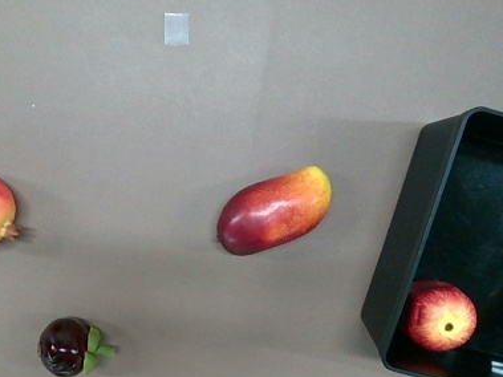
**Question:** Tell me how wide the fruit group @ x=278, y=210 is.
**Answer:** ~6.3 centimeters

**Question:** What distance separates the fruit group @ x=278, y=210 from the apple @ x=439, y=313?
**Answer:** ~18.7 centimeters

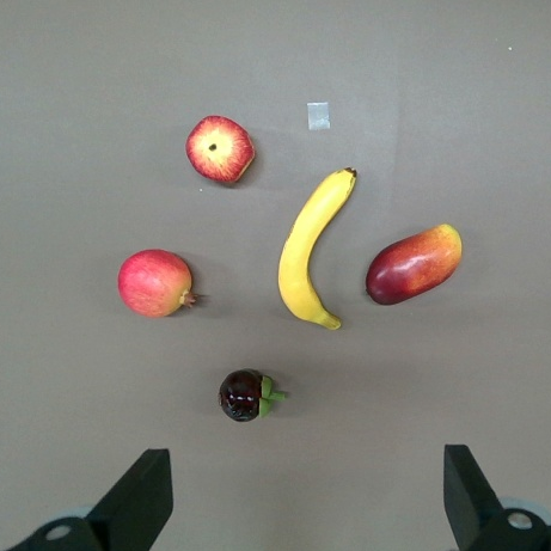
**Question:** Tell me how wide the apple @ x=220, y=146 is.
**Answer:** ~6.6 centimeters

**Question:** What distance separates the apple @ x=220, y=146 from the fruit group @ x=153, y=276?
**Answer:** ~15.6 centimeters

